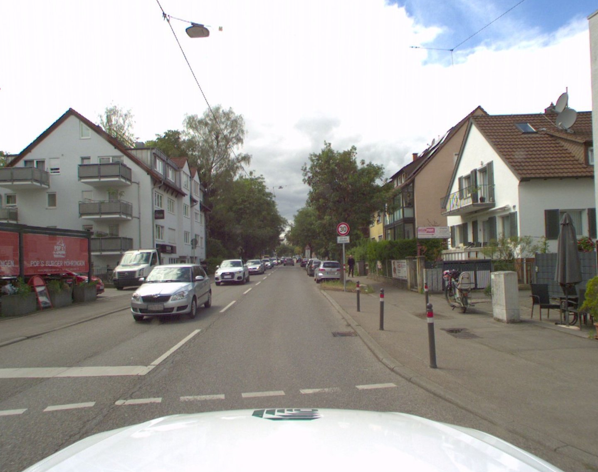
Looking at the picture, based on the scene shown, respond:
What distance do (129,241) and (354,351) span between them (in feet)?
87.1

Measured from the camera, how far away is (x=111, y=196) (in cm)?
3074

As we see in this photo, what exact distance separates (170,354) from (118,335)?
9.01 feet

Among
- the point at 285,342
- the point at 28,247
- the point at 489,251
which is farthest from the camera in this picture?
the point at 489,251

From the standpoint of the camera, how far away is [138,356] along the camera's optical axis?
6.40 meters

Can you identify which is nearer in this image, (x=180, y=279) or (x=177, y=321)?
(x=177, y=321)

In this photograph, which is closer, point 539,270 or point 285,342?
point 285,342

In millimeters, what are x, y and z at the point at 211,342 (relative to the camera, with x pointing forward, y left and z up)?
(7365, 1639, -1973)

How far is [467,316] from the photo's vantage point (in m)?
10.3

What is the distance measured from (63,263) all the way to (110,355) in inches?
391

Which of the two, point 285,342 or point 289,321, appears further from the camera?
point 289,321

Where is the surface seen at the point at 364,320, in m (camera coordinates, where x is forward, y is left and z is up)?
(9.72, -1.57, -2.03)

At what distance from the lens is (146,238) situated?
3028 centimetres

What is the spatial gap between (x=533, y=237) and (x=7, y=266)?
2066 centimetres

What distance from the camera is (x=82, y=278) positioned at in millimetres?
16478

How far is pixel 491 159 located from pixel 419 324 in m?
15.0

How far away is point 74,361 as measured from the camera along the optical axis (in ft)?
20.4

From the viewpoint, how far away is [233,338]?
7766mm

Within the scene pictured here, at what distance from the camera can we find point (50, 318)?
36.0ft

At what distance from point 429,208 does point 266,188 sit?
34.4 meters

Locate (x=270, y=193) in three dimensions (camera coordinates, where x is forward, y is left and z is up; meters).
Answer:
(61.90, 4.50, 6.36)

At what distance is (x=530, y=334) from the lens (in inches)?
308

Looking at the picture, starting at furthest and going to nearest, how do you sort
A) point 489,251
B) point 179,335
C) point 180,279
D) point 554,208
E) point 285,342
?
point 554,208 > point 489,251 > point 180,279 > point 179,335 > point 285,342
